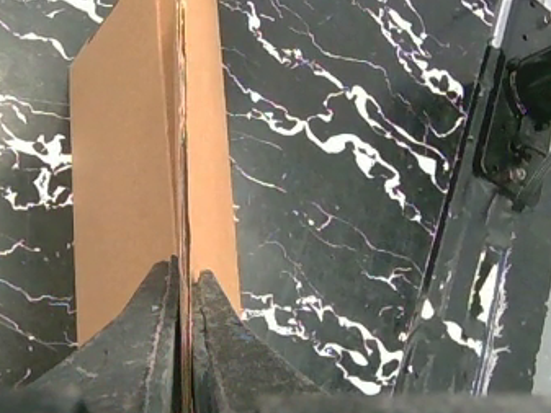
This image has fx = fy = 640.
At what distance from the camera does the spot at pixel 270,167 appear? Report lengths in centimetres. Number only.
43.5
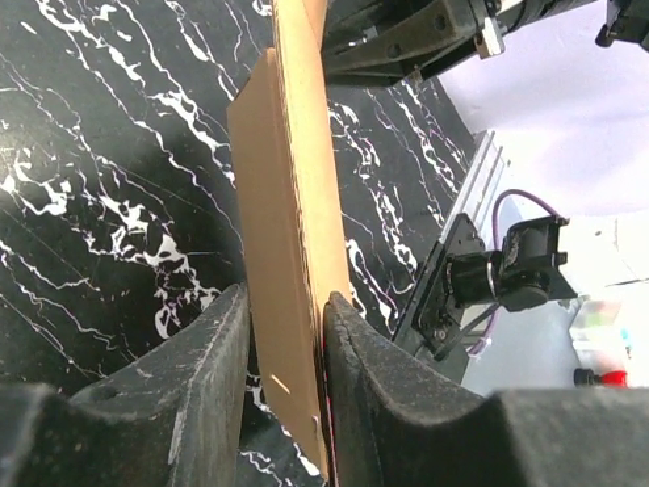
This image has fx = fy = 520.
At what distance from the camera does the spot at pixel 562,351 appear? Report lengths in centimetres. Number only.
88.0
